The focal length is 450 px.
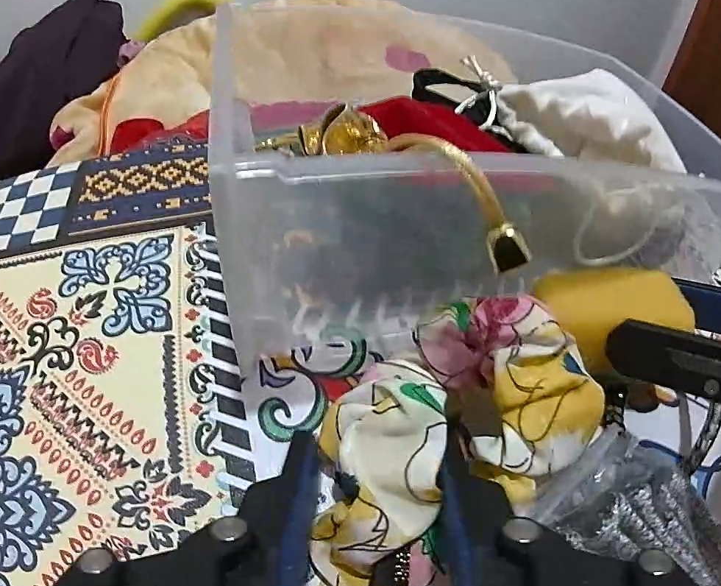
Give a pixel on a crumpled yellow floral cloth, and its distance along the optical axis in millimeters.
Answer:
(385, 437), 103 millimeters

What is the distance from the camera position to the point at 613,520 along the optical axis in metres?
0.090

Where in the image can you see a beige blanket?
[304,54]

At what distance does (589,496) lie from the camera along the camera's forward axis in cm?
9.8

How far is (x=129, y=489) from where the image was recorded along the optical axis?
0.111 m

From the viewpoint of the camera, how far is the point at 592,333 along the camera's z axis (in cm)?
13.1

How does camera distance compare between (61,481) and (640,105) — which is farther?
(640,105)

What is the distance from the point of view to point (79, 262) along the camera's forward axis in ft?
0.547

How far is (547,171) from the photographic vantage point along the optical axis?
0.108 meters

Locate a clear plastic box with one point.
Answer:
[451,224]

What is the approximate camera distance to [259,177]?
88mm

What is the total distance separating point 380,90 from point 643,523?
239 millimetres

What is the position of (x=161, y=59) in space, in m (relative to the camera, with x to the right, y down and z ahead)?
(-0.319, -0.378, 0.607)

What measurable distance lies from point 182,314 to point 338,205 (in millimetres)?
85

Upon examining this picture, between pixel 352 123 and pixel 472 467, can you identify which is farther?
pixel 352 123

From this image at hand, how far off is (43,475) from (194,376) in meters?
0.063

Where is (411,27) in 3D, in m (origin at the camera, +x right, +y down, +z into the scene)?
(0.026, -0.145, 0.216)

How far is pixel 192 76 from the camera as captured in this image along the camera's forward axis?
598mm

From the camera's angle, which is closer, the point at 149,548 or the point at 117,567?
the point at 117,567

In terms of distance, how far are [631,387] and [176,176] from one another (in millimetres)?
229
